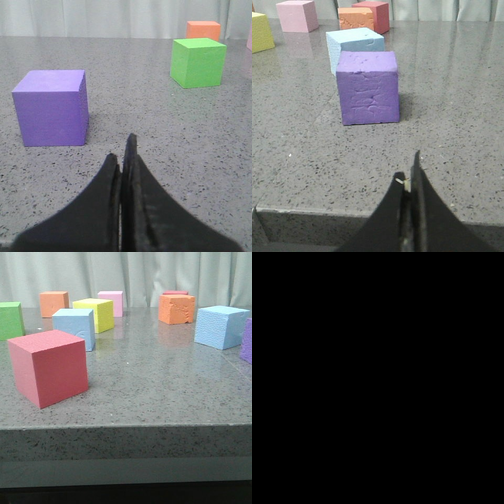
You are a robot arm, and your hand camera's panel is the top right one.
- left-right and up-down from the gripper axis to the purple cube seen at (368, 86) (inches): 1.5 to the left, 0.5 up
- the purple cube seen at (368, 86) depth value (inches): 9.8
